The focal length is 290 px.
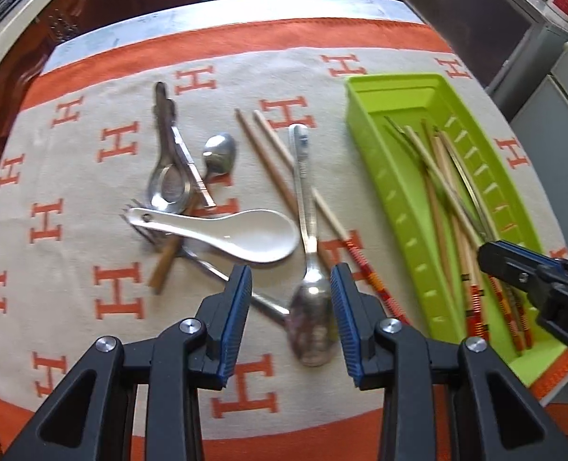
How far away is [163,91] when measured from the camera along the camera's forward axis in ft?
0.726

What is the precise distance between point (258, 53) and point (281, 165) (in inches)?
6.48

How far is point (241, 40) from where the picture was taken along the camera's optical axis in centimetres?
30.7

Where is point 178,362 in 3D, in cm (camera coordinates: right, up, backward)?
(-2.8, -3.6, -6.9)

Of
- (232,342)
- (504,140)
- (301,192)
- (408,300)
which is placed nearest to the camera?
(232,342)

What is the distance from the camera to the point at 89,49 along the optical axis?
1.028ft

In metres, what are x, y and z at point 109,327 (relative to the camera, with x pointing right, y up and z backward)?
(-0.136, -0.081, -0.190)

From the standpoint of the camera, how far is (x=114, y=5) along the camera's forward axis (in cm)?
62.3

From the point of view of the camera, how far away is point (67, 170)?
0.773 feet

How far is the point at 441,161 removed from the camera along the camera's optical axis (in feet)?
0.803

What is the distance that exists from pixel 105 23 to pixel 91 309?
0.893 meters

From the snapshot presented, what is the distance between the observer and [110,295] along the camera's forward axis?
199mm

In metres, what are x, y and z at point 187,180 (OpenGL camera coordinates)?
(-0.080, 0.039, -0.228)

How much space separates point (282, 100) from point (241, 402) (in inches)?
10.65

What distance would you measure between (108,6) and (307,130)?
910 mm

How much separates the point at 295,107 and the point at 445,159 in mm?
159

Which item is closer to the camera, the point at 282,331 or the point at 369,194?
the point at 282,331

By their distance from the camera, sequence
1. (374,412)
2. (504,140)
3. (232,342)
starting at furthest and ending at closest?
(504,140)
(374,412)
(232,342)

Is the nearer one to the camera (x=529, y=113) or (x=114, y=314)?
(x=114, y=314)

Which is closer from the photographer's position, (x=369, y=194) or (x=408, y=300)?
(x=408, y=300)

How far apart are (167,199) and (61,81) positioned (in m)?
0.293

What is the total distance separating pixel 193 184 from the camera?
0.225 meters

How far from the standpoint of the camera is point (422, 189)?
238 millimetres
